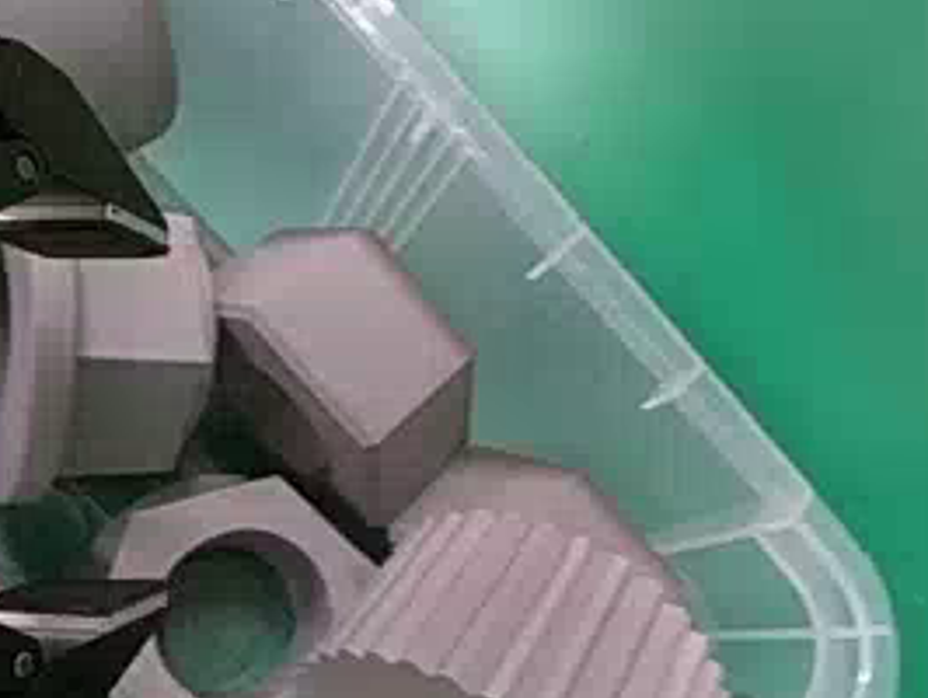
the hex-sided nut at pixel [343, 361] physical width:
9 centimeters
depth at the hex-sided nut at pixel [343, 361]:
21 centimeters
